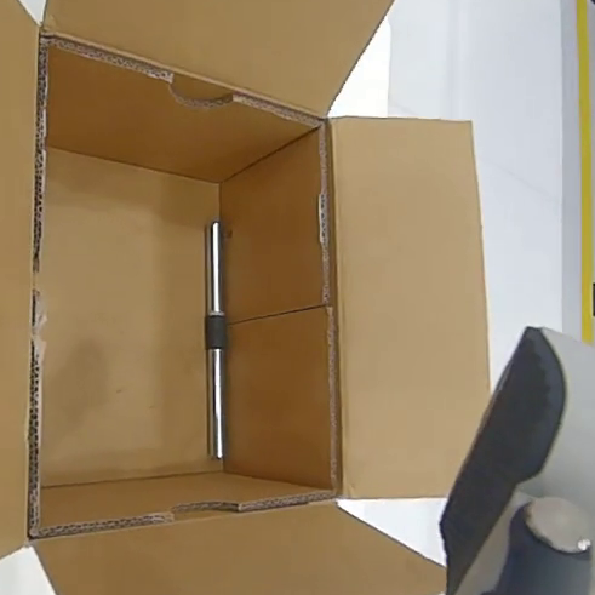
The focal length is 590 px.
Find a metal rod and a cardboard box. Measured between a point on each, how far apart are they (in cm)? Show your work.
Metal rod: at (211, 234), depth ≈ 58.2 cm
Cardboard box: at (72, 154), depth ≈ 51.6 cm
Gap across the image ≈ 13.7 cm
Depth gap = 58.2 − 51.6 = 6.6 cm
Straight-line distance = √(gap across the image² + depth gap²) = √(13.7² + 6.6²) = 15.2 cm
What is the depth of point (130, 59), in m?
0.374
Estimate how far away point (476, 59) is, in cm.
197.0
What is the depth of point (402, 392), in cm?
44.2
